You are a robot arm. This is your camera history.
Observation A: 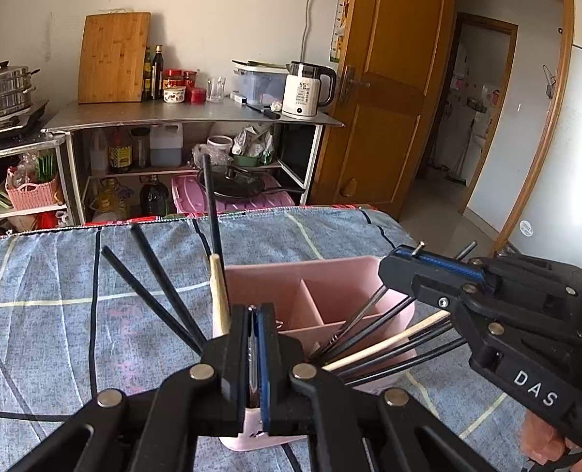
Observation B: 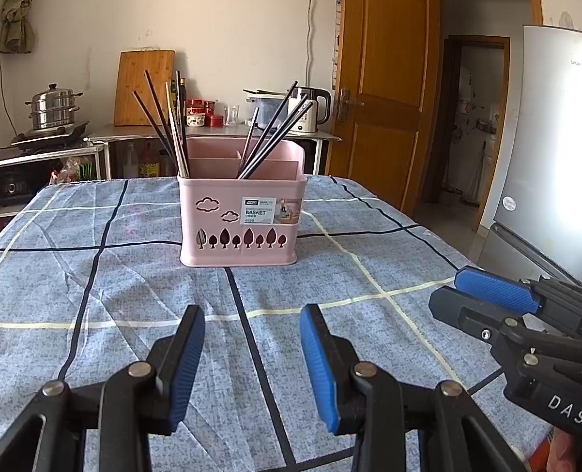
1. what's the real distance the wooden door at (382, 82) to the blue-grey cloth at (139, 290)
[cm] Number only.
168.6
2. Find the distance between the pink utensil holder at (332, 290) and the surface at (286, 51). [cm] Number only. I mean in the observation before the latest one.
151.5
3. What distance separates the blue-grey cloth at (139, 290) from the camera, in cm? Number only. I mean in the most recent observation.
28.0
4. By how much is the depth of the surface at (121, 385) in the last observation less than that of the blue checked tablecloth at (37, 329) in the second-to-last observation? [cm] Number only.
17.3
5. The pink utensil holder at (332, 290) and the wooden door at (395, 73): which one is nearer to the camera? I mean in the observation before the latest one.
pink utensil holder
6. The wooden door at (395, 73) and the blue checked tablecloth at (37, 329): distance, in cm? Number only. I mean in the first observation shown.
168.3
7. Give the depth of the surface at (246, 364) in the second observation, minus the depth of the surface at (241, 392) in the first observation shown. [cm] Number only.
15.3
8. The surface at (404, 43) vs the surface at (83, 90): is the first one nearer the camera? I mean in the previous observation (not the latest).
No
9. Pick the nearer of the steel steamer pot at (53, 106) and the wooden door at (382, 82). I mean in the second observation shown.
steel steamer pot
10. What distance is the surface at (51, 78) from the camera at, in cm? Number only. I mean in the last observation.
107.4
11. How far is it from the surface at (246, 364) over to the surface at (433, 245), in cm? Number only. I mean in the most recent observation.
38.1
